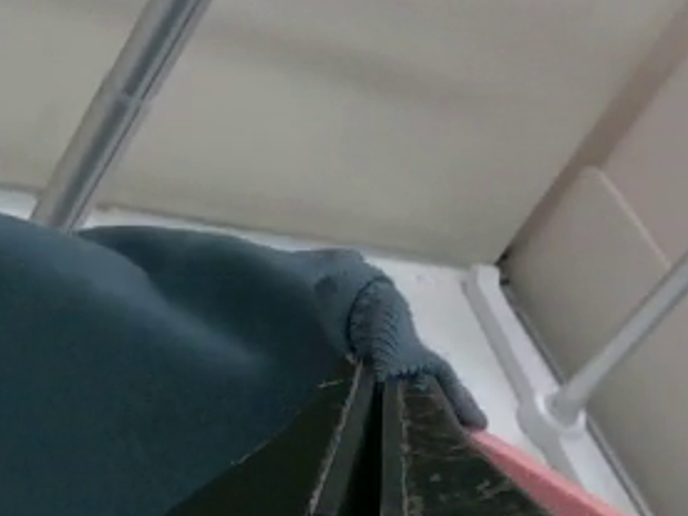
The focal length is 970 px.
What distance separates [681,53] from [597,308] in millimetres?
273

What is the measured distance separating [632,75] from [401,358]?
0.89 metres

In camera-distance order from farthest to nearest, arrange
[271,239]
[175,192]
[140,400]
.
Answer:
1. [271,239]
2. [175,192]
3. [140,400]

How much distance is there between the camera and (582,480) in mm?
824

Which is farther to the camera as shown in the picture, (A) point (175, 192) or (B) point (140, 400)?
(A) point (175, 192)

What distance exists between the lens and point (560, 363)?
3.372ft

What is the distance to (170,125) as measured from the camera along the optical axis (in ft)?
2.56

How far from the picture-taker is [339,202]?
0.92m

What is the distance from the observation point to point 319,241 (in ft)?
3.12

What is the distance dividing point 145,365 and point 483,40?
71.0 centimetres

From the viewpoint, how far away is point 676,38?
3.111ft

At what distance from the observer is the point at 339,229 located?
95.1 cm

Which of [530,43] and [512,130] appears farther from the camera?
[512,130]

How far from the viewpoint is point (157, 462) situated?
0.611 feet

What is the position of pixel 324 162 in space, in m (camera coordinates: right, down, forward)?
(-0.017, -0.085, 0.877)

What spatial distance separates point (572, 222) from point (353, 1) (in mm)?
397

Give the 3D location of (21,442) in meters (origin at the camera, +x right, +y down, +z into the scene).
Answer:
(-0.062, 0.036, 0.192)

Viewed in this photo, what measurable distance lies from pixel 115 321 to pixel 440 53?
0.69m

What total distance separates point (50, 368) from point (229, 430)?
0.04 metres

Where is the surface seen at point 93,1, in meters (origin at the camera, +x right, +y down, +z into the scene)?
(-0.170, -0.175, 0.677)

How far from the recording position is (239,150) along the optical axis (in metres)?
0.82

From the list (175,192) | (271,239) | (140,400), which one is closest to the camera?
(140,400)

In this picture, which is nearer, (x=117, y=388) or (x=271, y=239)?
(x=117, y=388)
